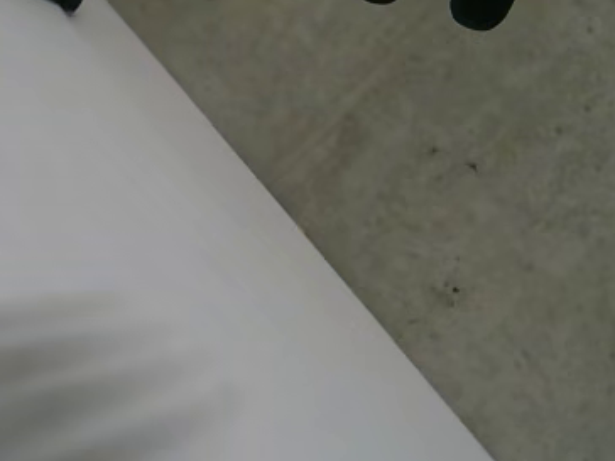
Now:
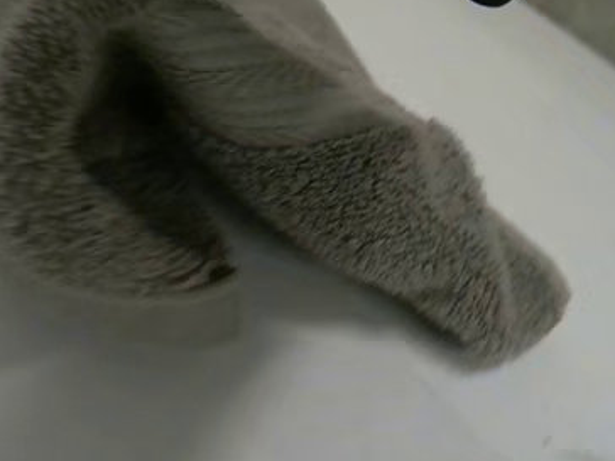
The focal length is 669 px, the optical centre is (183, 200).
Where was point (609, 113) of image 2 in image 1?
[295, 293]
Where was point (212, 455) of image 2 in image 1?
out of view
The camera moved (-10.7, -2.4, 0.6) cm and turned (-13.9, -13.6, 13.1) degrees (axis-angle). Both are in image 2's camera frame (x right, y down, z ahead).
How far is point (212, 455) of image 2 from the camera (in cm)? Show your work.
Same point in image 1: out of view, so can't triangulate
Estimated depth ≈ 18.1 cm
